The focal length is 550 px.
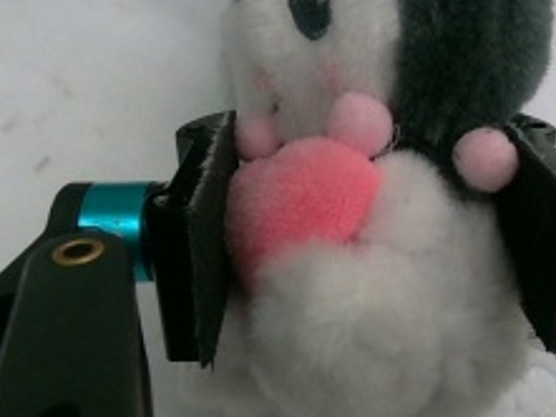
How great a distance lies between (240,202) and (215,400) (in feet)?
0.139

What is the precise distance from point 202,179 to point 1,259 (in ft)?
0.215

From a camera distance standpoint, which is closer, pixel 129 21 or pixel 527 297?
pixel 527 297

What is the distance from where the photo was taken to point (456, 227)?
9.1 cm

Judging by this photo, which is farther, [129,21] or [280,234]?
[129,21]

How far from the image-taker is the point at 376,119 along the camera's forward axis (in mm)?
90

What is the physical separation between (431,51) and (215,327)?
57 millimetres

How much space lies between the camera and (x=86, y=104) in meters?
0.142

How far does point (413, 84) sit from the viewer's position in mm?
90

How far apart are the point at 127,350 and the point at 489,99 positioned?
0.070 meters

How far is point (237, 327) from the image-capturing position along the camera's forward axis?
0.094 m

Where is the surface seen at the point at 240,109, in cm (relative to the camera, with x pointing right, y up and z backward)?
(-0.7, 1.9, -10.5)

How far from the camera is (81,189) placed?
9.0cm

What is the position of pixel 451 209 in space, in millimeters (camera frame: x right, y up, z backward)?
(30, 0, -91)

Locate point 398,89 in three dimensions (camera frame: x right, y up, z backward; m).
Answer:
(0.021, 0.020, -0.091)

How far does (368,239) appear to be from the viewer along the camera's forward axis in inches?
3.48

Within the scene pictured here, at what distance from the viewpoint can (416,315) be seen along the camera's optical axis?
85 millimetres

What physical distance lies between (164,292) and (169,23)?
9.6 centimetres

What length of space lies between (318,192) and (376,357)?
0.027m

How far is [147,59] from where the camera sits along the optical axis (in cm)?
14.7

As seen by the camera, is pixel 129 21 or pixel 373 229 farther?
pixel 129 21
